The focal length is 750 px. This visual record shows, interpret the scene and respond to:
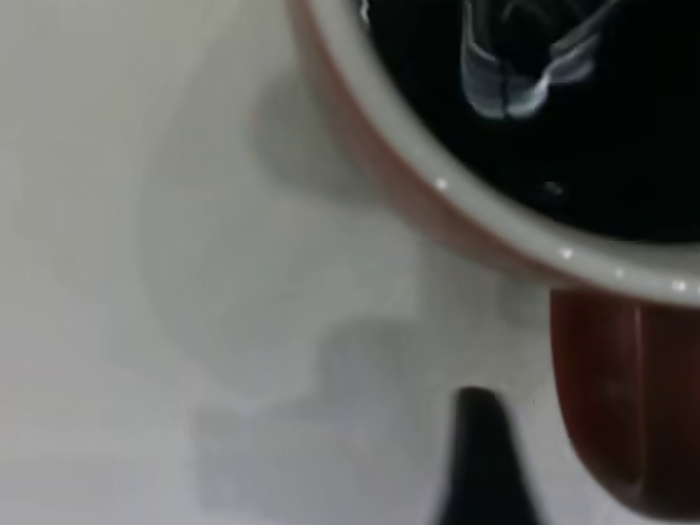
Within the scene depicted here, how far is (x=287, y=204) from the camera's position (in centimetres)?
17.6

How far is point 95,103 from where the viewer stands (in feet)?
0.574

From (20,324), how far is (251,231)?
0.061m

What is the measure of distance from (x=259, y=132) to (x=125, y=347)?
0.061 metres

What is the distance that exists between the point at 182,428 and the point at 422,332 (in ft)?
0.207

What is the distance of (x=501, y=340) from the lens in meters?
0.178

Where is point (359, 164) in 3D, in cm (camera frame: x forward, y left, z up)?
(17.0, -0.2, 2.2)

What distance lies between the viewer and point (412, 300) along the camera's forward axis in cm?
17.7

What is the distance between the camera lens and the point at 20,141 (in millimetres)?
177

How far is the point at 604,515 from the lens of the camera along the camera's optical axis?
18.2 cm

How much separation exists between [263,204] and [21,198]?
57 millimetres

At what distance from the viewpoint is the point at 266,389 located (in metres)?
0.182

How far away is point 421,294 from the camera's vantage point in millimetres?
177

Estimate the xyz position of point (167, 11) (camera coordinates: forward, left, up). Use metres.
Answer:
(0.171, 0.041, 0.056)

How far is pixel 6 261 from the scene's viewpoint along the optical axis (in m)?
0.181

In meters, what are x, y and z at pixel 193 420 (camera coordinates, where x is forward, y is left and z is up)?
(0.184, 0.038, -0.039)

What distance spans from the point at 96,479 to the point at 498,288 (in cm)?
10.9

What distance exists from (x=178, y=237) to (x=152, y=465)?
57 mm
